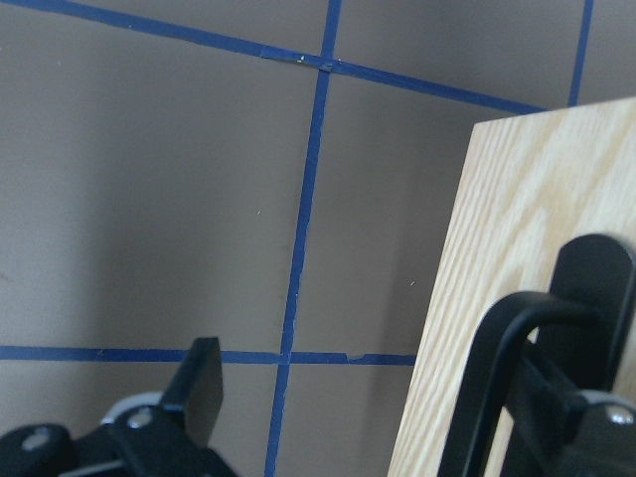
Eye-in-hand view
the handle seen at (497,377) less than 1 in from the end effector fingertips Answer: No
